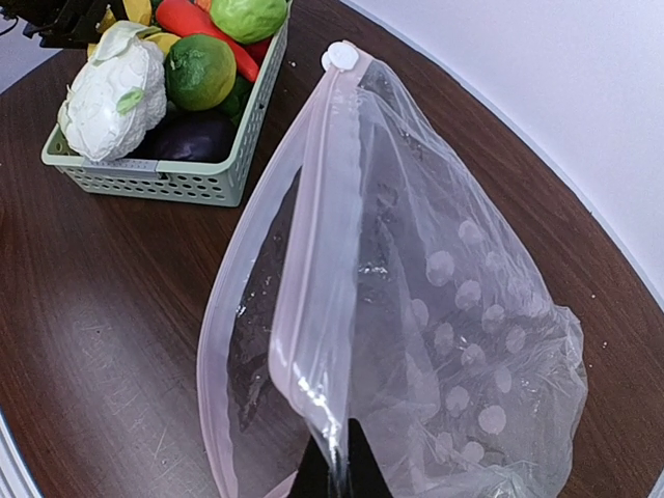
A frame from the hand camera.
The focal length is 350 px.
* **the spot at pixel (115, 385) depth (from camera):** 10 in.
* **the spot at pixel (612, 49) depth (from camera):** 10 in.
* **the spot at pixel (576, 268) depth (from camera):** 14 in.
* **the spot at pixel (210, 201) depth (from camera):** 13 in.
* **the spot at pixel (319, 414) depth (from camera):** 3 in.
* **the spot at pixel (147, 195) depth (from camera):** 13 in.
